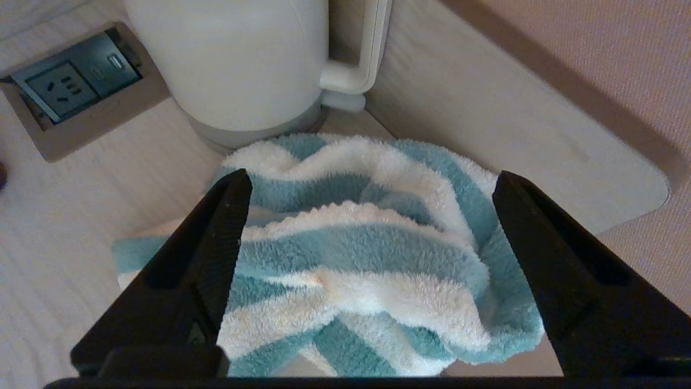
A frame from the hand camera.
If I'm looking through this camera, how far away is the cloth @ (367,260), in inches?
~7.7 in

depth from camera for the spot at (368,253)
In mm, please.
~196 mm

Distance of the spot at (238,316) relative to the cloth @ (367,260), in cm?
~10.7 cm

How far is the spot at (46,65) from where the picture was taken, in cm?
~33.1 cm

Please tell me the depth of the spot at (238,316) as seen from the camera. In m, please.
~0.237 m

